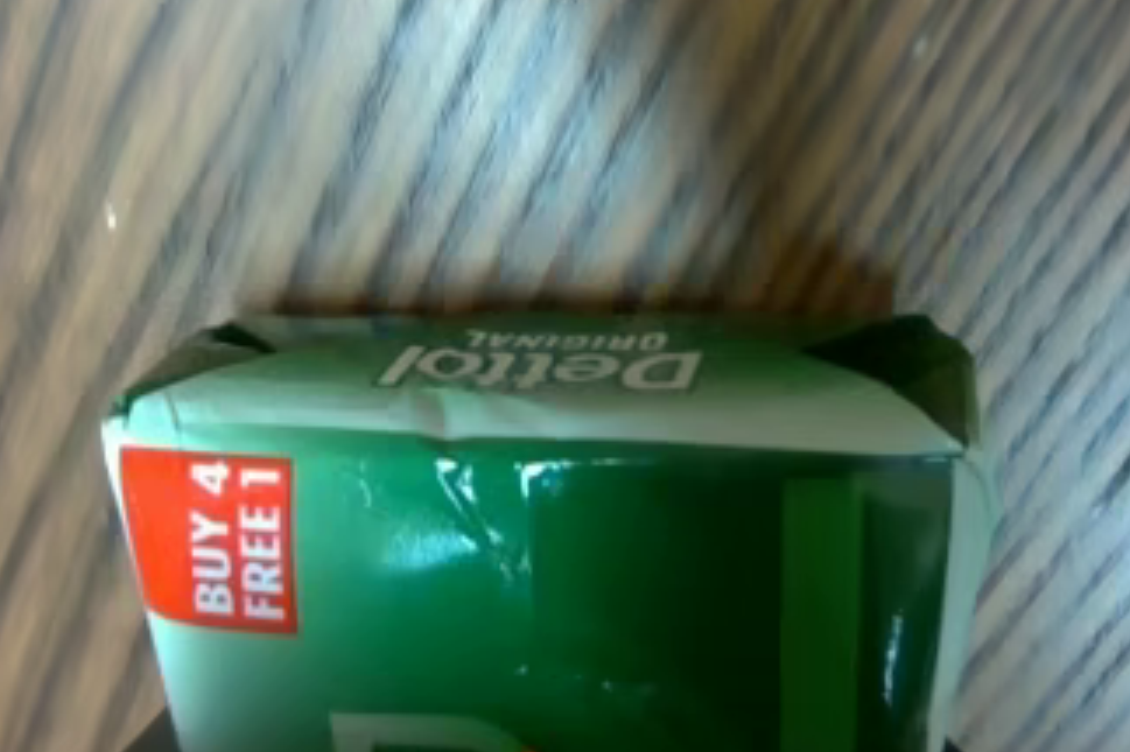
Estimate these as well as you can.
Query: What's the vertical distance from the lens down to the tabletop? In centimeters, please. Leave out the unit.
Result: 8.6
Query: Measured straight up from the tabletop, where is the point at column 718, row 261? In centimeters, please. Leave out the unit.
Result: 0.0
